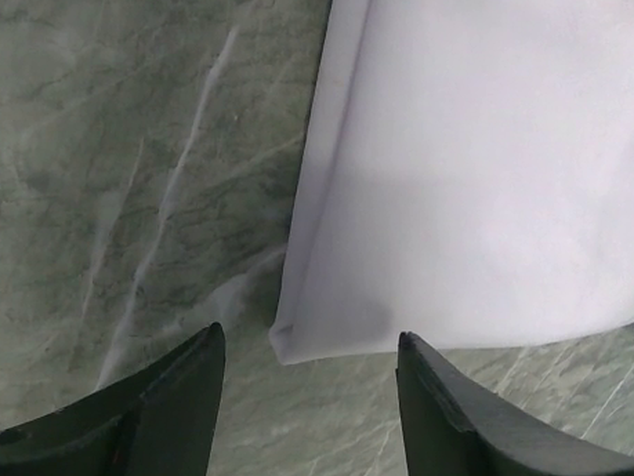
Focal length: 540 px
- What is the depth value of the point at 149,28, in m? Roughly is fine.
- Approximately 0.13 m.
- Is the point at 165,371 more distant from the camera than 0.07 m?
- Yes.
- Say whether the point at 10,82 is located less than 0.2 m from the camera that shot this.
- Yes.
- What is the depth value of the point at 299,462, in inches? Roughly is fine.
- Approximately 8 in.
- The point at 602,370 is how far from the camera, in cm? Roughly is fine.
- Approximately 29 cm.
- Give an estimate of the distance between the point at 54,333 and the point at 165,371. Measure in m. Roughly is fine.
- Approximately 0.05 m.
